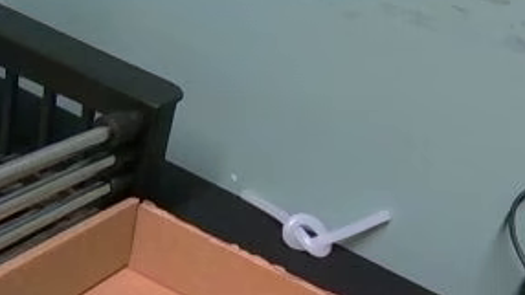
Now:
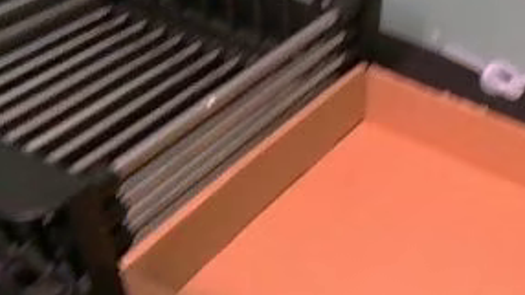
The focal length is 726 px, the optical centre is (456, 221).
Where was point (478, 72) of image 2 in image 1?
[280, 222]
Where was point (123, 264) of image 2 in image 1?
out of view
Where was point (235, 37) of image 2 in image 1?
out of view
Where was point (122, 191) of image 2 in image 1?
out of view
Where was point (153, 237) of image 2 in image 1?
out of view
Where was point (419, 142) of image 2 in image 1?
out of view
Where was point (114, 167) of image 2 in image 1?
out of view
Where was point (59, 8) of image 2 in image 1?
out of view
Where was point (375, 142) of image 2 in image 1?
out of view
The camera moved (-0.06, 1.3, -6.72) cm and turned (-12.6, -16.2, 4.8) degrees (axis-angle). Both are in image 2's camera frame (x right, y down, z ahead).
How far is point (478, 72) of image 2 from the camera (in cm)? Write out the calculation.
Same point in image 1: (280, 222)
Lens distortion: small
Corrected for the turn = (280, 222) rotated by (12.6, 16.2, -4.8) degrees = (482, 67)
Shift in y = 67 - 72 = -5 px, too small to triangulate
Estimated depth ≈ 52.4 cm
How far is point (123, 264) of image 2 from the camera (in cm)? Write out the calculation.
Same point in image 1: out of view, so can't triangulate
Estimated depth ≈ 30.4 cm
